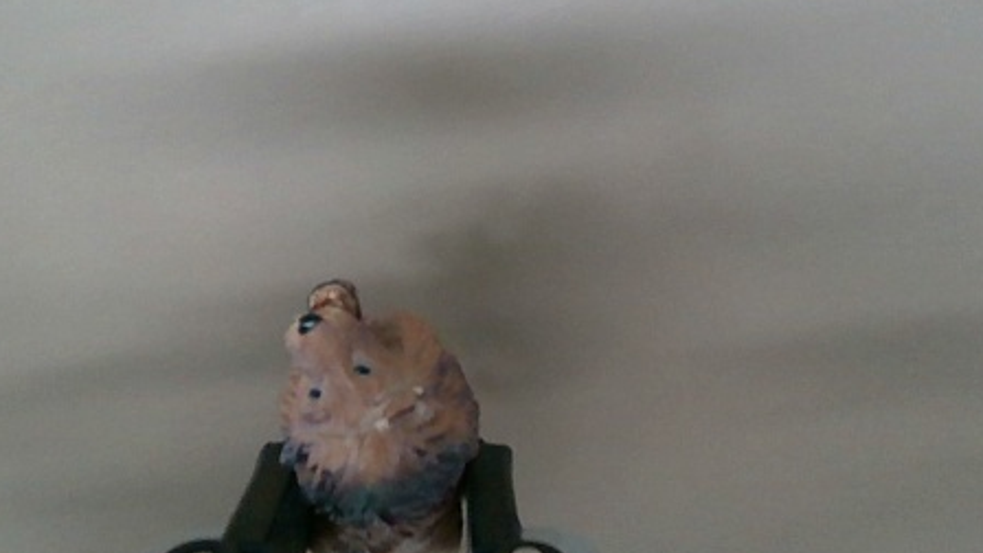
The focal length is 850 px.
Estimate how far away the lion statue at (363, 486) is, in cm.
13.8
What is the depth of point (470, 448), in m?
0.143
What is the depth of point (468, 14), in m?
0.270
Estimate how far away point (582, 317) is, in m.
0.295
